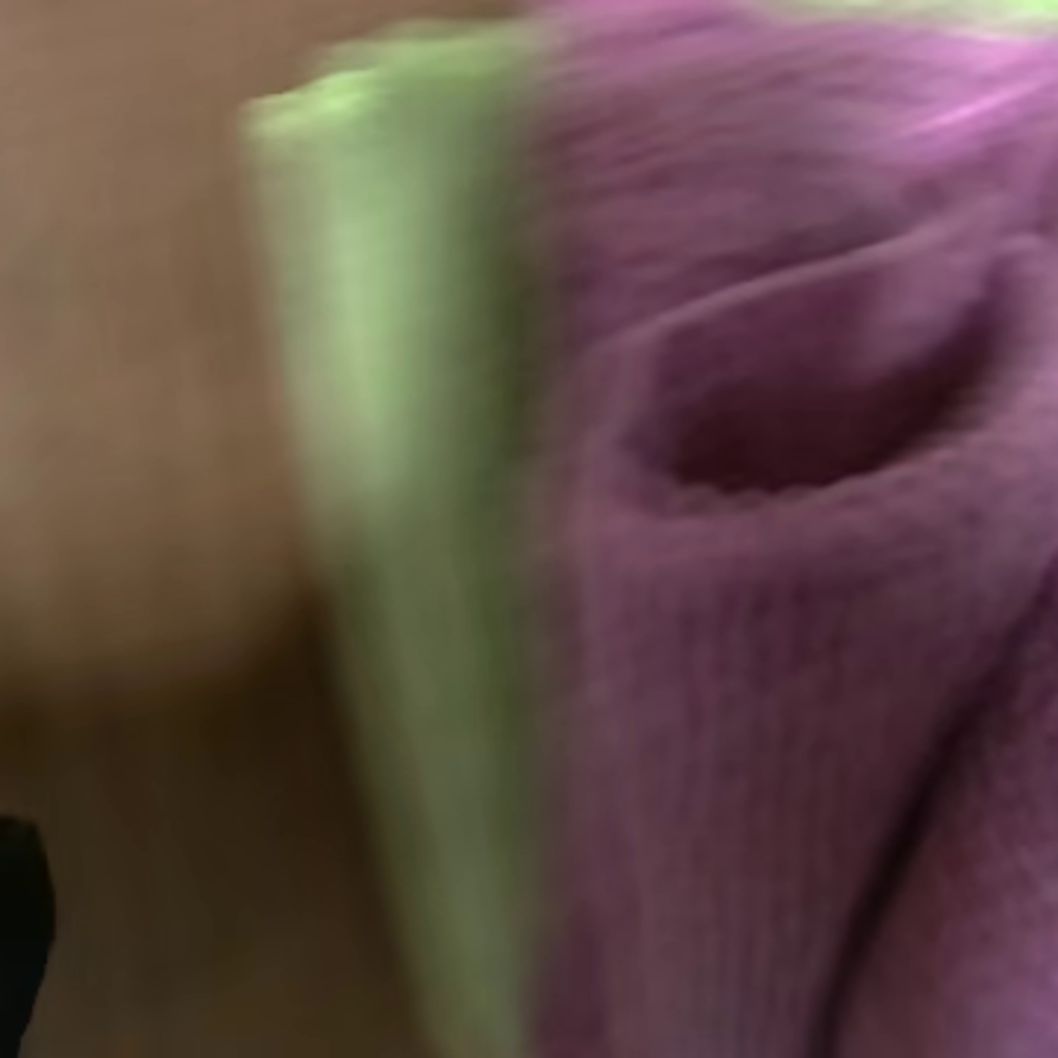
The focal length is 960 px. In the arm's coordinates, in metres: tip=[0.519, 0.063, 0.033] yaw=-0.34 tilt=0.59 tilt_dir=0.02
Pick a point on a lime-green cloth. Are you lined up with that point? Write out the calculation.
Lime-green cloth: pixel (389, 145)
Where the gripper would land: (315, 720)
Offset right in the image: about 0.010 m
Offset up in the image: about 0.073 m
Image right, in the arm's axes = (cos(yaw), sin(yaw)) = (cos(-0.34), sin(-0.34)) = (0.943, -0.333)
Image up, in the arm's axes = (-sin(yaw), cos(yaw)) = (0.333, 0.943)
Move = offset right * image right + offset up * image up = 0.010 * (0.943, -0.333) + 0.073 * (0.333, 0.943) = (0.034, 0.066) m
New position = tip + move = (0.519, 0.063) + (0.034, 0.066) = (0.553, 0.129) m
Distance to move = sqrt(0.034^2 + 0.066^2) = 0.074 m
Lined up (within 0.02 m)? 0.074 >= 0.02, so no
